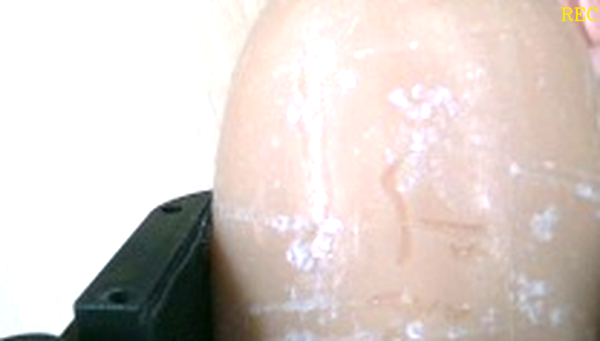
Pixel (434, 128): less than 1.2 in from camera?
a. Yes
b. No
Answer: b
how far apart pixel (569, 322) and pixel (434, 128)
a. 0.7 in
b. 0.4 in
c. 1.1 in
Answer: c
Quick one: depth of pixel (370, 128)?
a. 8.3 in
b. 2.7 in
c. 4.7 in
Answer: b
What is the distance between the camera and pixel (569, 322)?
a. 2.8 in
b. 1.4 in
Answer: a
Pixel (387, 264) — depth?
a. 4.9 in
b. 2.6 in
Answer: b
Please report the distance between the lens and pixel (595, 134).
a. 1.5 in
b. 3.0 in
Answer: b
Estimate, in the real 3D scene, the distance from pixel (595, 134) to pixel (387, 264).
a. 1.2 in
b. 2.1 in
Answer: a
